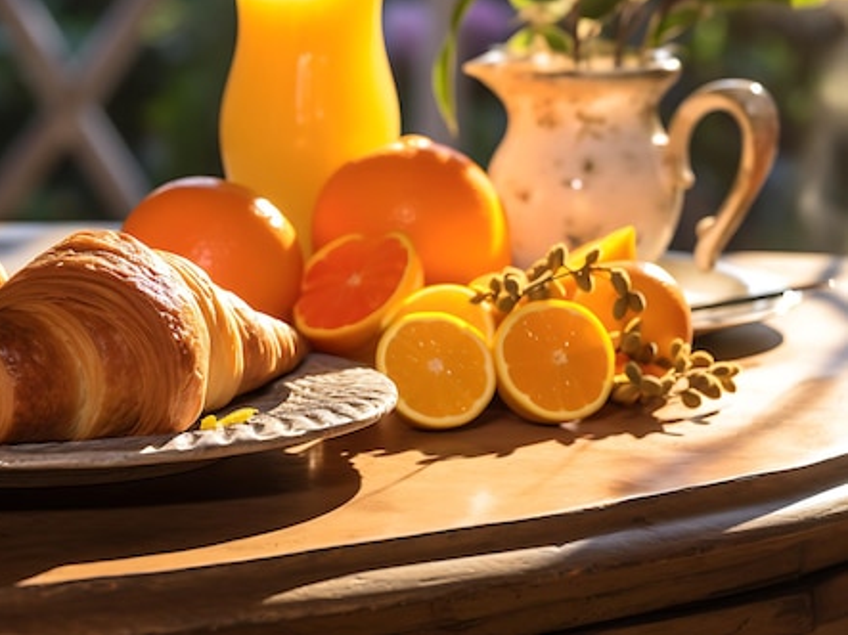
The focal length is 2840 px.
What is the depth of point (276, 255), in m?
1.186
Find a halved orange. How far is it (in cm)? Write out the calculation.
Position in the image: (355, 291)
Edges: (311, 343), (404, 236)
Size in the image = √((404 - 311)² + (343 - 236)²) = 142 px
True size ≈ 5.9 cm
Depth = focal length · true size / size in the image = 2840 · 5.9 / 142 = 118.0 cm
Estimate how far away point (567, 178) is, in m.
1.301
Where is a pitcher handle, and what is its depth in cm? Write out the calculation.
Position in the image: (751, 153)
Edges: (713, 266), (737, 79)
Size in the image = √((737 - 713)² + (266 - 79)²) = 189 px
True size ≈ 8.7 cm
Depth = focal length · true size / size in the image = 2840 · 8.7 / 189 = 130.7 cm
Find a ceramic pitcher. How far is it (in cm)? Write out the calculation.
Position in the image: (615, 153)
Edges: (500, 142), (772, 161)
Size in the image = √((772 - 500)² + (161 - 142)²) = 273 px
True size ≈ 12.5 cm
Depth = focal length · true size / size in the image = 2840 · 12.5 / 273 = 130.0 cm
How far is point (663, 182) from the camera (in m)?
1.308
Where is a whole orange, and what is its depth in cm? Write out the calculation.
Position in the image: (420, 207)
Edges: (328, 180), (510, 234)
Size in the image = √((510 - 328)² + (234 - 180)²) = 190 px
True size ≈ 8.1 cm
Depth = focal length · true size / size in the image = 2840 · 8.1 / 190 = 121.1 cm
